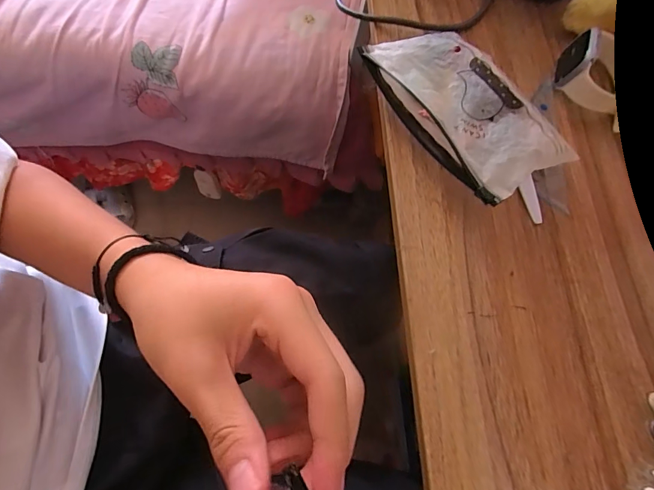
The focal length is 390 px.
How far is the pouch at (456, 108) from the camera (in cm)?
32.5
